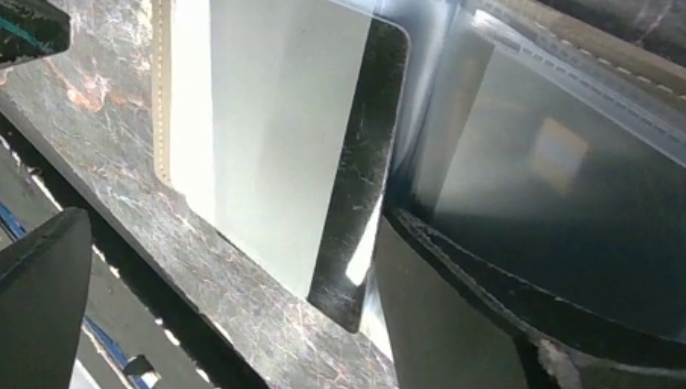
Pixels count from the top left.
What's the z-distance of the black card at (x=372, y=158) from the camera? Measure in cm.
14.4 cm.
What's the z-distance of the point at (x=166, y=301) from the camera? Measure in cm.
27.9 cm.
What's the z-distance of the point at (x=630, y=18) from the camera? Measure in cm.
10.9 cm.
What's the z-distance of the holder at (x=237, y=234) from the camera? Measure in cm.
19.8 cm.
What's the z-distance of the point at (x=469, y=280) from the camera? Measure in cm.
10.4 cm.
What's the z-distance of the point at (x=586, y=84) from the camera? Measure in cm.
11.5 cm.
